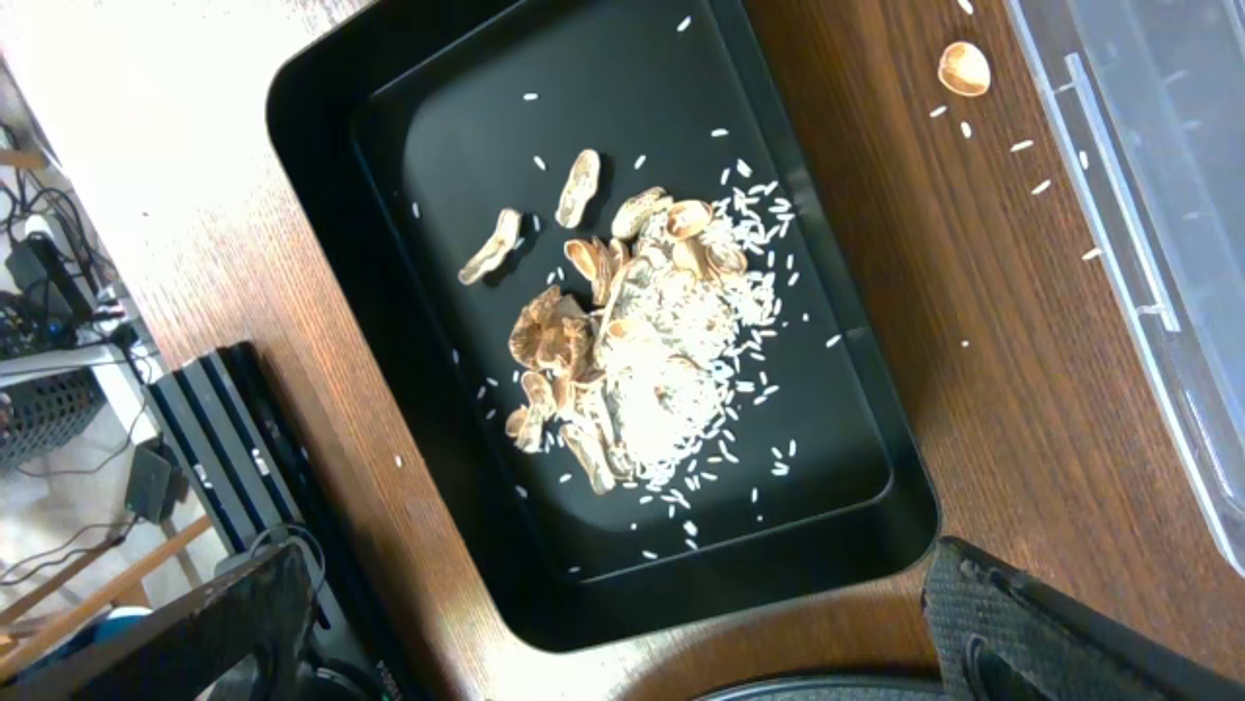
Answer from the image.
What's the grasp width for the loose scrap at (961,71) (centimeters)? Approx. 1.7 centimeters.
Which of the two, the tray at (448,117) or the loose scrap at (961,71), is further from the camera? The tray.
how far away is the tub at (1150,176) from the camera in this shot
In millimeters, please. Approx. 218 millimeters.
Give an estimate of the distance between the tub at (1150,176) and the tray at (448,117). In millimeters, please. Approx. 269 millimeters.
